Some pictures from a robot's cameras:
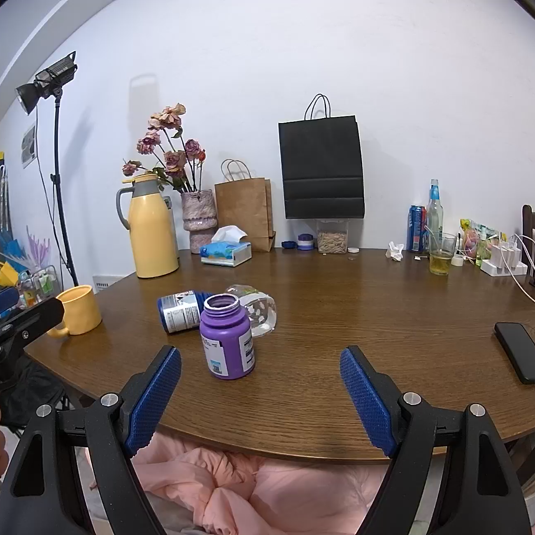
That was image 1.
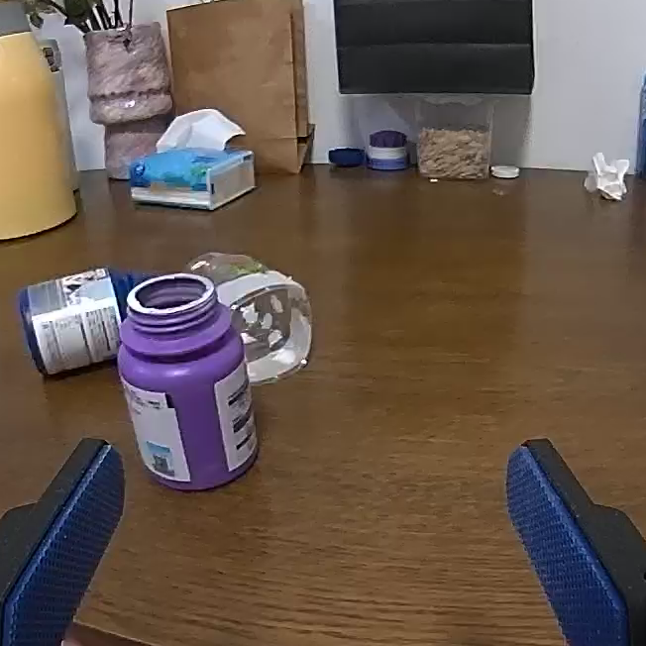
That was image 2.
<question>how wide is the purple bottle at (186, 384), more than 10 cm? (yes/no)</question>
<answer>No.</answer>
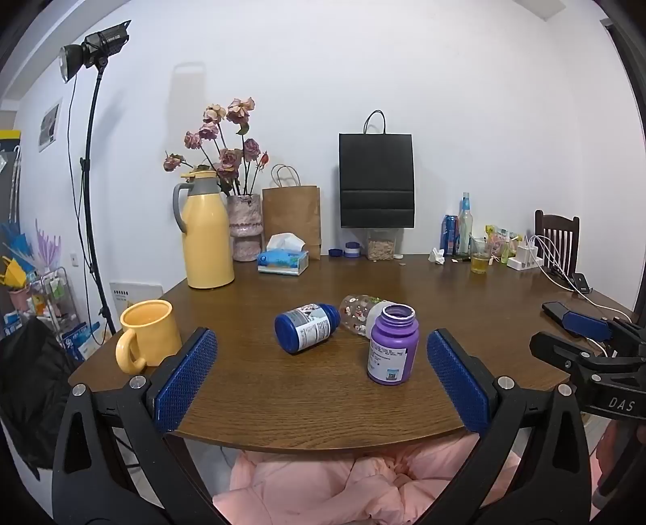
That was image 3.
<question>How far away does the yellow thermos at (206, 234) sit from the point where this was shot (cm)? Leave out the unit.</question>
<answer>57.6</answer>
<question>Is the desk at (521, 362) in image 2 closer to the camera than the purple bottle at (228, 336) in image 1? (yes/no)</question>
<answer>No.</answer>
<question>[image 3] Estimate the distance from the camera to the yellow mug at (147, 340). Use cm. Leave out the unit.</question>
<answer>28.1</answer>
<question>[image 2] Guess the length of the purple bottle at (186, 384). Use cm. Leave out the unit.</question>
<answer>10.8</answer>
